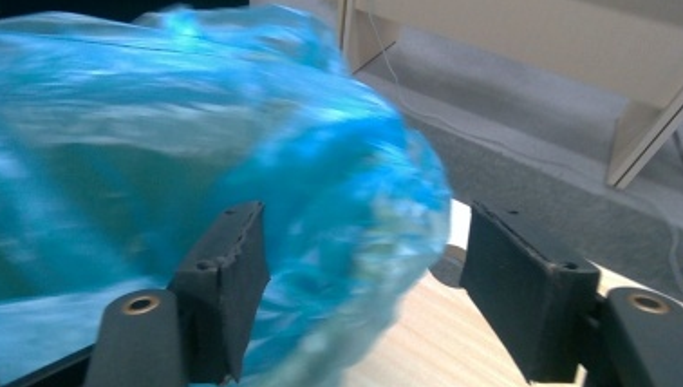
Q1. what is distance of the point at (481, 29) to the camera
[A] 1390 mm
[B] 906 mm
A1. [A] 1390 mm

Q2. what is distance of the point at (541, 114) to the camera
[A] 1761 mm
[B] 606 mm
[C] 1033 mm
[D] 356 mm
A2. [A] 1761 mm

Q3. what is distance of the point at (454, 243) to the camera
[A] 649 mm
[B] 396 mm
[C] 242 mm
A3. [B] 396 mm

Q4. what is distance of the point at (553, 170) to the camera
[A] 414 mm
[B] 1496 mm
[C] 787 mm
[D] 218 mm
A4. [B] 1496 mm

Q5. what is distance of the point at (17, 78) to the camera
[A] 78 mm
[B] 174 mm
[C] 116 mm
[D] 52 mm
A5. [B] 174 mm

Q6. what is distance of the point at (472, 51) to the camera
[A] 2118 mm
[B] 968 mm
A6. [A] 2118 mm

